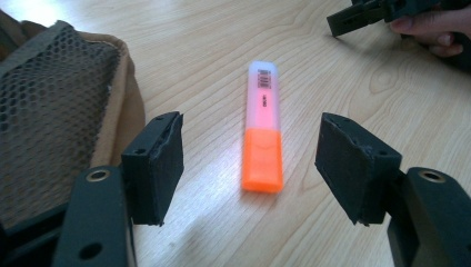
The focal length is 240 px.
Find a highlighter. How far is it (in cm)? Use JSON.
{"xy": [262, 164], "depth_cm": 14.6}
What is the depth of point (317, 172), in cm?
16.3
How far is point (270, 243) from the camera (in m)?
0.13
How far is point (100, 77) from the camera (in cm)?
13.8
